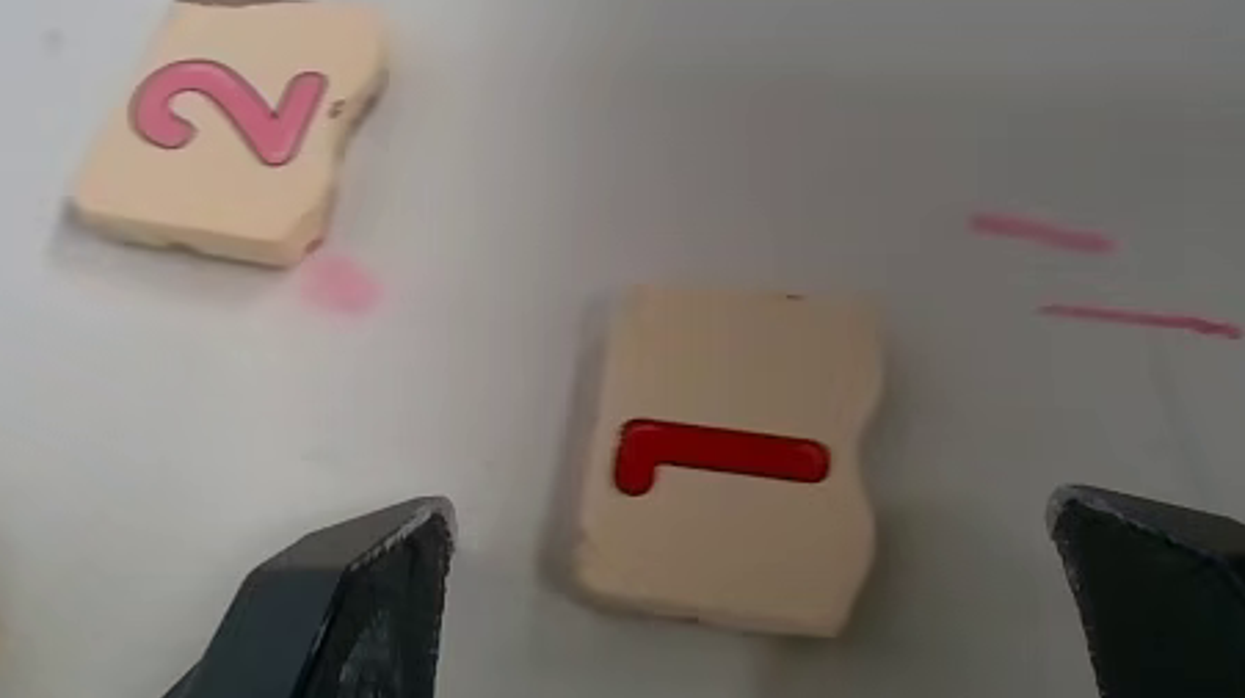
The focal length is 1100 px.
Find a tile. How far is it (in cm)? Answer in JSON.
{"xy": [721, 462], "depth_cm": 10.8}
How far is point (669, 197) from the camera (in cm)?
12.7
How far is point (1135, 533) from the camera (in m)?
0.089
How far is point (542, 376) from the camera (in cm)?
11.5
